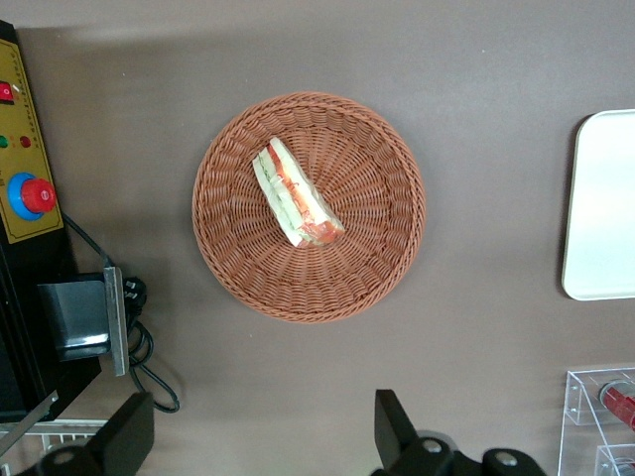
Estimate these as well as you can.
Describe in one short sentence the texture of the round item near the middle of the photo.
It has a woven, wicker-like texture.
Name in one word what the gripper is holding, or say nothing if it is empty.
Nothing
Checking: how far is the surface at 185,434 from my camera right now? A rough figure will do. Write numbers in words.
Twenty-five inches.
What's the depth of the surface at 502,376 in this frame? A rough figure will do. Write numbers in words.
Twenty-four inches.
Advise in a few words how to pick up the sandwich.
Grip gently, without squashing it.
Of the cream tray @ 601,204 and the red button @ 25,194, which lies nearer to the camera?
The red button.
